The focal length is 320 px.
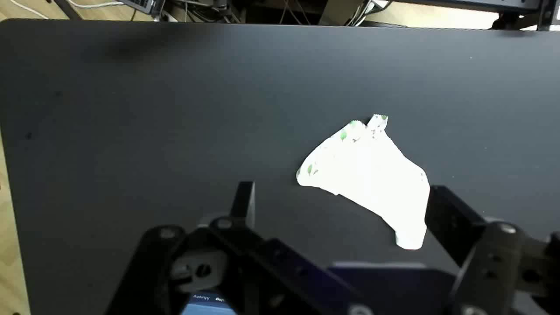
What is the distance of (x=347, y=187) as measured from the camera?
1.814 ft

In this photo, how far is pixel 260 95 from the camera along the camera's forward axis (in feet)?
1.755

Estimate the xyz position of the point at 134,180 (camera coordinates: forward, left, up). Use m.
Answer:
(0.571, 0.261, -0.038)

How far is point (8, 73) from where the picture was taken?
0.535 m

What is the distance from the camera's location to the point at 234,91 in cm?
53.4

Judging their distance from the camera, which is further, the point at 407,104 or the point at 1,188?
the point at 1,188

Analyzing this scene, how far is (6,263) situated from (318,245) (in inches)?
67.40

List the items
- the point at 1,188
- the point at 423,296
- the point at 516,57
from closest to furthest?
the point at 423,296 < the point at 516,57 < the point at 1,188

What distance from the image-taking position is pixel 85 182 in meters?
0.575

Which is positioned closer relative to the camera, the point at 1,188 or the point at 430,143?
the point at 430,143

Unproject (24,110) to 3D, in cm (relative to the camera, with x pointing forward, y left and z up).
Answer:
(54.9, 44.0, 8.2)

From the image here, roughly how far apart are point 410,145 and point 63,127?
595mm

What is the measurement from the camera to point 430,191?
0.506 feet

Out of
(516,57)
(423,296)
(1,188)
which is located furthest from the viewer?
(1,188)

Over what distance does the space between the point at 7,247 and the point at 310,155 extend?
171.7 cm

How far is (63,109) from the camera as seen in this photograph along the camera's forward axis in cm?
54.6

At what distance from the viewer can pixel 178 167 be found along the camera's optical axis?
0.564 meters

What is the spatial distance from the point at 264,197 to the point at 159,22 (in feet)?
1.100

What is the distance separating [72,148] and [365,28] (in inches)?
21.08

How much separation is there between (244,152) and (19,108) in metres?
0.389

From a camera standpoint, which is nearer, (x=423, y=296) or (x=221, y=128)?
(x=423, y=296)

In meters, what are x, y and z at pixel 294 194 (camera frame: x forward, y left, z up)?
(0.569, -0.022, -0.063)

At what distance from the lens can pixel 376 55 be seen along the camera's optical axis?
1.694ft
